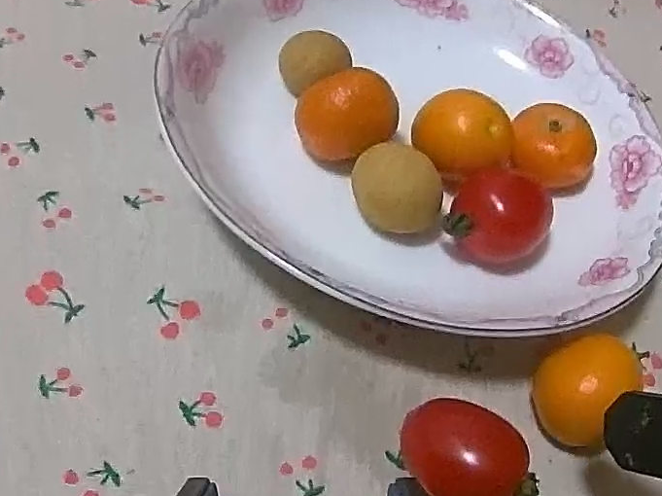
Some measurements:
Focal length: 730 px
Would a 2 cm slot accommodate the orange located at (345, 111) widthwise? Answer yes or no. no
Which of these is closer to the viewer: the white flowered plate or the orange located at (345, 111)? the orange
